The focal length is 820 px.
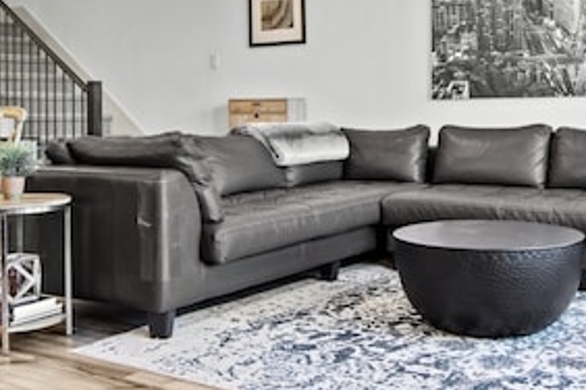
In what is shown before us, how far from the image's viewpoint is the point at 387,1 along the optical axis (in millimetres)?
6128

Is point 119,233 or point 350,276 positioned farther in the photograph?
point 350,276

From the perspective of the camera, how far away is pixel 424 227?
12.3 ft

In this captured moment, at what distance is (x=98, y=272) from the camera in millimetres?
3663

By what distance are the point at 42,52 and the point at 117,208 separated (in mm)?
5402

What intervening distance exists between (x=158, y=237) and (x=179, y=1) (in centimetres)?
453

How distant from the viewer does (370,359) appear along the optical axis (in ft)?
10.2

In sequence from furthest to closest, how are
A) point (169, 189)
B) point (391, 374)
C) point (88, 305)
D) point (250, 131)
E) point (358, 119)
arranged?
point (358, 119) > point (250, 131) > point (88, 305) > point (169, 189) > point (391, 374)

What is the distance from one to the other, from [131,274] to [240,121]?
3.67 meters

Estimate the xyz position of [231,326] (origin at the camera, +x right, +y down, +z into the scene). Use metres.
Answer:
(-0.26, 0.56, 3.65)

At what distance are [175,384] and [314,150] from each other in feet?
8.49

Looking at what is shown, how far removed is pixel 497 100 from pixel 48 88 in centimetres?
474

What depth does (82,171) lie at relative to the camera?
148 inches

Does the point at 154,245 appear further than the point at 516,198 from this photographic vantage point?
No

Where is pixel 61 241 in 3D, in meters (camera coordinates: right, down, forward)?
(-1.02, 0.20, 3.79)

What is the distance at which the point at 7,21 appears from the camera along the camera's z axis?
861cm

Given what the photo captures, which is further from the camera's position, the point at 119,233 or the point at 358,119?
the point at 358,119

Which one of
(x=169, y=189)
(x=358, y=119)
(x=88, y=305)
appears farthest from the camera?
(x=358, y=119)

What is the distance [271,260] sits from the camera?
4.06 metres

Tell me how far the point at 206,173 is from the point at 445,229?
1.10 metres

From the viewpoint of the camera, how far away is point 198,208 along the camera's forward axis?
362 cm

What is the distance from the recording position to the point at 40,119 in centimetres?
828

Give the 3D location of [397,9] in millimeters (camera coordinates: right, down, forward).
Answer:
(794, -1406, 6082)
